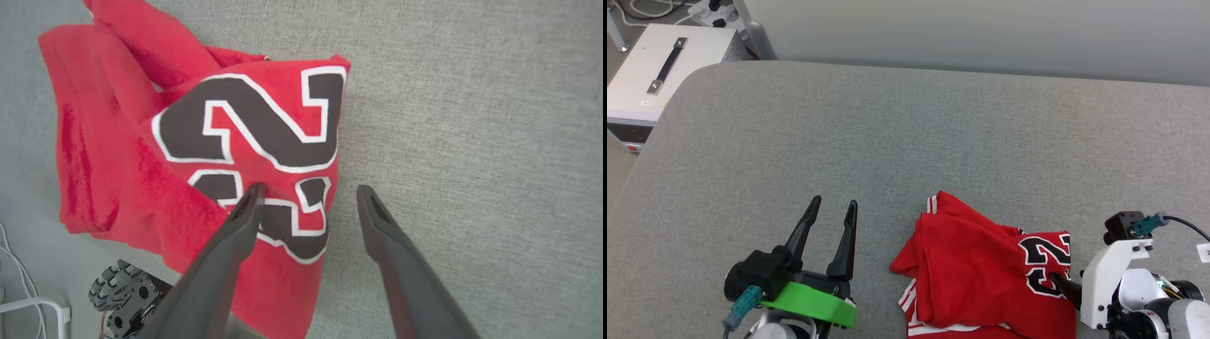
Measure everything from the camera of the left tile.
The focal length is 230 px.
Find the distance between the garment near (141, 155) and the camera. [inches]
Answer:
roughly 6 in
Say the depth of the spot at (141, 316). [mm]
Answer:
roughly 415 mm
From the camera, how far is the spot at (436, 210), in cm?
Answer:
roughly 13 cm
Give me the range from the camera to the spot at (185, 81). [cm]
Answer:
roughly 14 cm
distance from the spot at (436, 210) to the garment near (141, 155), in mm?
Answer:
roughly 177 mm
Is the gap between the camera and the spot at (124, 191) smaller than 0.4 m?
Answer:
yes
